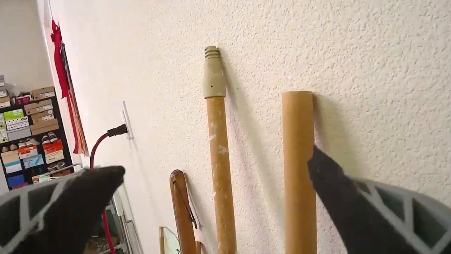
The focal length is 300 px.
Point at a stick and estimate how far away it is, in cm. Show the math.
Position in the image: (296, 104)
Edges: (285, 248), (316, 248)
Span in the image = 316 - 285 = 31 px
True span ≈ 2.8 cm
Depth = focal length * true span / span in the image = 300 * 2.8 / 31 = 27.1 cm
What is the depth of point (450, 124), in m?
0.20
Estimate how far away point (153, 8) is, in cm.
58.3
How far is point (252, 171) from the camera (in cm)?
41.0
